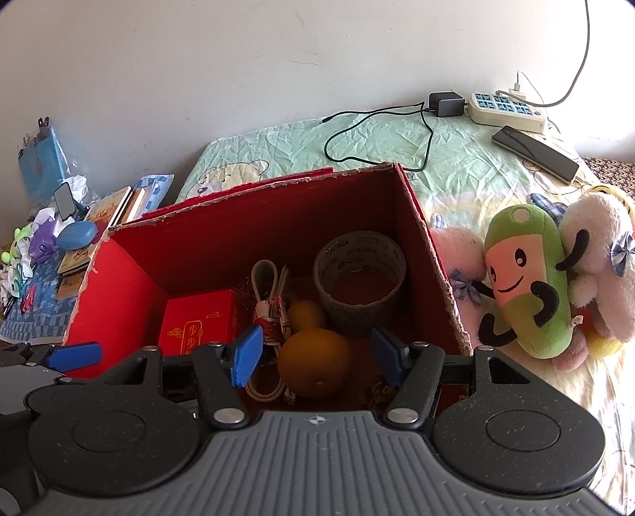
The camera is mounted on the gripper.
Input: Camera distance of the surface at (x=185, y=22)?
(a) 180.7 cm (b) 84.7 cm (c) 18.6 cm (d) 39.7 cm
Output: (d)
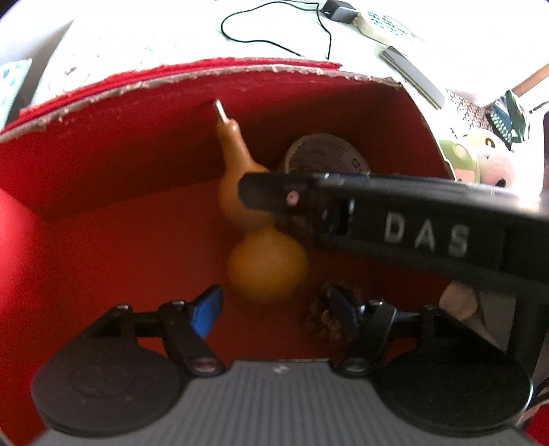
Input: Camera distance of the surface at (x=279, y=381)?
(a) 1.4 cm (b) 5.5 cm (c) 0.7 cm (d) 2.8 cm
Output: (b)
